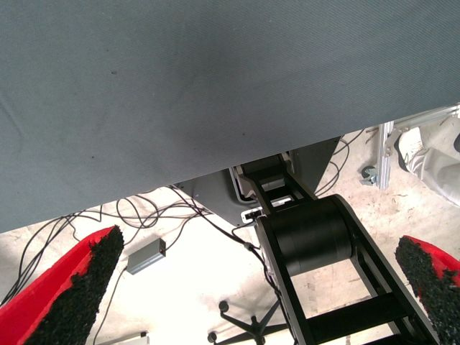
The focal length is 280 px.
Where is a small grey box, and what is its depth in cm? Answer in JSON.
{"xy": [149, 254], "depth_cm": 137.9}
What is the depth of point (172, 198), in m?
1.289
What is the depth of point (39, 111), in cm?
17.0
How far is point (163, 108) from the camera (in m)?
0.184
